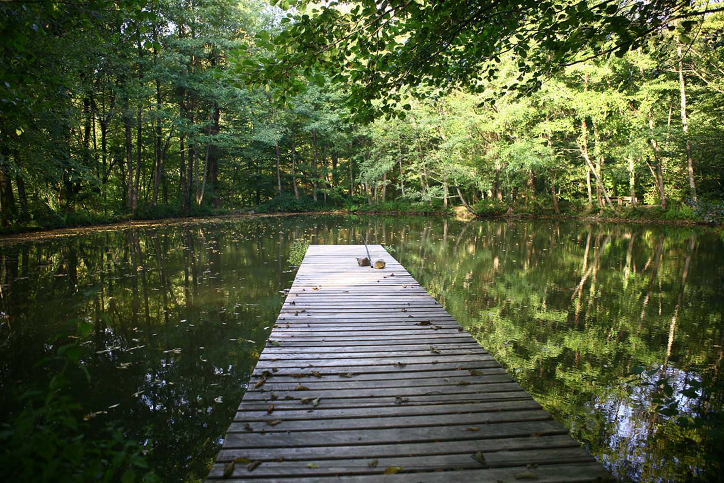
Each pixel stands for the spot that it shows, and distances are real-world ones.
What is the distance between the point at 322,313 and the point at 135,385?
2.31 metres

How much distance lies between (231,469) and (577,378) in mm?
3880

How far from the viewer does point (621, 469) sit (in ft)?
9.70

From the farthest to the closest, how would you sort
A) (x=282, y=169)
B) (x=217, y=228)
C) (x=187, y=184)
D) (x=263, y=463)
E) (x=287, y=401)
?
1. (x=282, y=169)
2. (x=187, y=184)
3. (x=217, y=228)
4. (x=287, y=401)
5. (x=263, y=463)

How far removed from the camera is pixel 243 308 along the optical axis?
6641 mm

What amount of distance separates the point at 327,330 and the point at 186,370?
1695mm

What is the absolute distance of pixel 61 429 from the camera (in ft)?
11.0

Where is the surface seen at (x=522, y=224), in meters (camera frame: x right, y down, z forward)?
(9.37, -1.01, 22.09)

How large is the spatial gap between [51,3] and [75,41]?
11.0 m

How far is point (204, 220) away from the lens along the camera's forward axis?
23828 mm

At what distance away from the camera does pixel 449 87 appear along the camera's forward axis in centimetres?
589

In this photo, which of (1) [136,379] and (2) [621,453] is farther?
(1) [136,379]

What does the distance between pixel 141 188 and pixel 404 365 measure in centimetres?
3253

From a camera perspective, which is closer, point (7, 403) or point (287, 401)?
point (287, 401)

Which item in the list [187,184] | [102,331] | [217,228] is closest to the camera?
[102,331]

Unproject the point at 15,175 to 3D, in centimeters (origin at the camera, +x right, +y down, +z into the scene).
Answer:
(-1059, -202, 1152)

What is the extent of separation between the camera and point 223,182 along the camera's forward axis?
1363 inches

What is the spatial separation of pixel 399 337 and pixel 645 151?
23.2m

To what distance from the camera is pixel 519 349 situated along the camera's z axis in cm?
513

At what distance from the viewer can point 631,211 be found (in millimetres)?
22469

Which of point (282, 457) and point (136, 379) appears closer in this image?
point (282, 457)

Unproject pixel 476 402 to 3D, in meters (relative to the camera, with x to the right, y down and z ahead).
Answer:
(0.90, 1.26, 2.96)

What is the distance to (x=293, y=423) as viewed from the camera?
8.71ft
